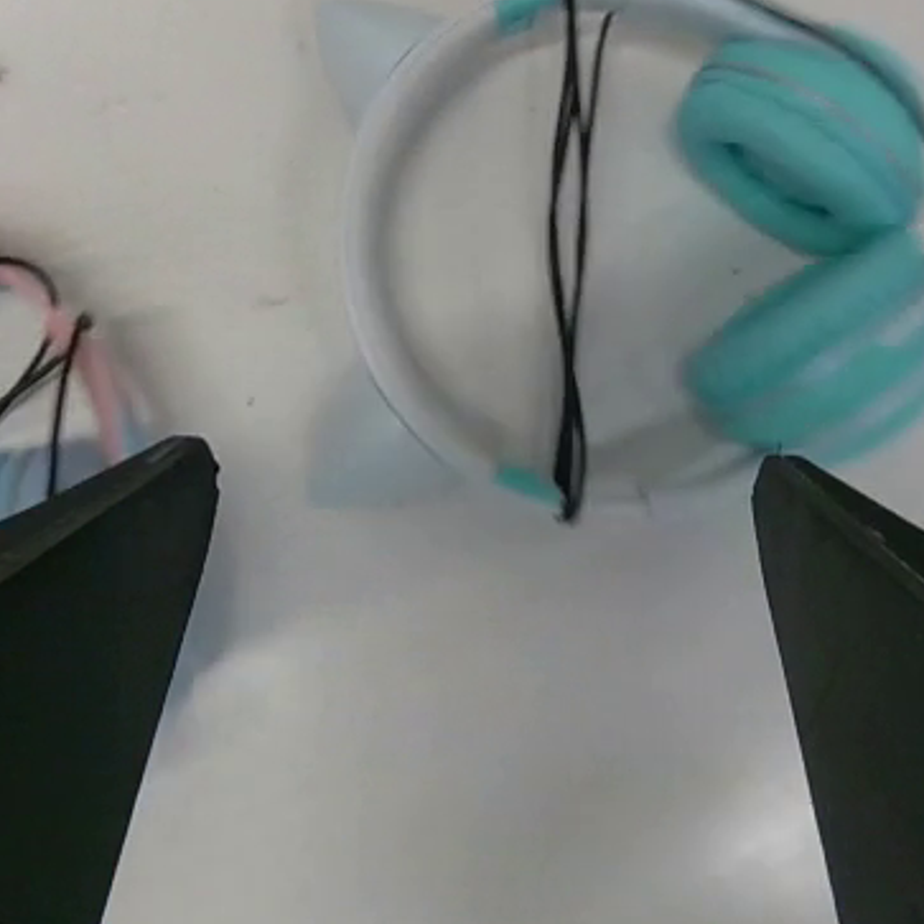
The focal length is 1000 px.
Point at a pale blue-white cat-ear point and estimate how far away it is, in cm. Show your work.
Pixel: (362, 34)
Edge pixels: (316, 1), (393, 68)
Size in the image = sqrt((393 - 316)^2 + (68 - 1)^2) = 102 px
True size: about 3.5 cm
Distance = focal length * true size / size in the image = 1000 * 3.5 / 102 = 34.3 cm
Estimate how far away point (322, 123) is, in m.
0.34
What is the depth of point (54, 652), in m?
0.10
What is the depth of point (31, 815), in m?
0.10
